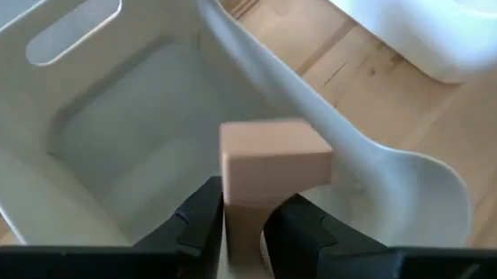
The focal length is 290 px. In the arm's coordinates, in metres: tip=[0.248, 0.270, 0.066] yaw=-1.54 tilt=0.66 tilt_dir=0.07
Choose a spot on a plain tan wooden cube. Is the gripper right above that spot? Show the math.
Plain tan wooden cube: at (273, 160)
Spot straight below the gripper: (245, 191)
Error right in the picture ≈ 0.006 m
Error up in the picture ≈ 0.004 m
Picture right, in the arm's axes = (cos(yaw), sin(yaw)) = (cos(-1.54), sin(-1.54)) = (0.031, -1.000)
Picture up, in the arm's axes = (-sin(yaw), cos(yaw)) = (1.000, 0.031)
Move = error right × picture right + error up × picture up = 0.006 × (0.031, -1.000) + 0.004 × (1.000, 0.031) = (0.004, -0.006) m
Target = tip + move = (0.248, 0.270) + (0.004, -0.006) = (0.252, 0.264) m
Distance to move = √(0.004² + (-0.006)²) = 0.007 m
Lined up (within 0.02 m)? 0.007 < 0.02, so yes
